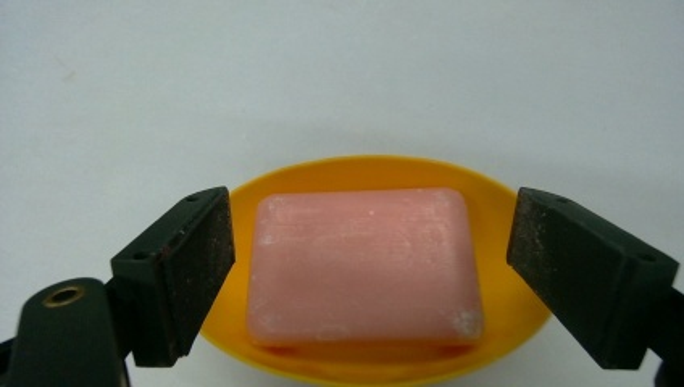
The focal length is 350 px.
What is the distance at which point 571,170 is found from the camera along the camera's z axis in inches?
7.05

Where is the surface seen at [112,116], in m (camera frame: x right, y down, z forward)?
(-0.150, -0.051, 0.228)

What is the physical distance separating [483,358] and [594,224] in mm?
50

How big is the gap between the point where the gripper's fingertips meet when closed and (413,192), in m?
0.021

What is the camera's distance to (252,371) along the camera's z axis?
15.6cm

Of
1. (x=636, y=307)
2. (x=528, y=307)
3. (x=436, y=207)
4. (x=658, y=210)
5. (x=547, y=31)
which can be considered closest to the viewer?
(x=636, y=307)

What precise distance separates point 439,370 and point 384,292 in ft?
0.086

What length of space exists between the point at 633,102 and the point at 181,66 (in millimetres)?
278

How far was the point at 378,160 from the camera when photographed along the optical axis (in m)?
0.129

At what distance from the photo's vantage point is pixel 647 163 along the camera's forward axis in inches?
6.95

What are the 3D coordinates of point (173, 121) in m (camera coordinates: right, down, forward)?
(-0.106, -0.046, 0.220)

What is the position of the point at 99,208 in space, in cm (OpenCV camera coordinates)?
(-13.9, 0.8, 20.0)

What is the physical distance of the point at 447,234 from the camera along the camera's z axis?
115 millimetres

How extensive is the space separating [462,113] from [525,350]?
125 millimetres

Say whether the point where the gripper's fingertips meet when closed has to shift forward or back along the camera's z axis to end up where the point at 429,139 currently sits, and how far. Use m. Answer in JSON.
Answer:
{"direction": "forward", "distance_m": 0.083}

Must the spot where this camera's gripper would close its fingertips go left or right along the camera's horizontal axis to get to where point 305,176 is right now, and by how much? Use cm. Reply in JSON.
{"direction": "left", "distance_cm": 2.2}

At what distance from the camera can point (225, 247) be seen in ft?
0.300

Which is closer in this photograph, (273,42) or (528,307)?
(528,307)

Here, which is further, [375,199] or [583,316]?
[375,199]

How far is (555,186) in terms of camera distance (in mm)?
177

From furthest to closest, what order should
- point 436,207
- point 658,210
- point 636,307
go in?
point 658,210 > point 436,207 > point 636,307

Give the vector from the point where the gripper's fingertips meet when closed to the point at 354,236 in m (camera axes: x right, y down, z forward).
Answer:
(-0.004, 0.006, 0.006)

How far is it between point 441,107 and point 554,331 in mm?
127

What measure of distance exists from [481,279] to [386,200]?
4.7 centimetres

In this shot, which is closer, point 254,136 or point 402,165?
point 402,165

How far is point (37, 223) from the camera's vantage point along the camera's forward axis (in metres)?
0.200

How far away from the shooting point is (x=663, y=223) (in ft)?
0.537
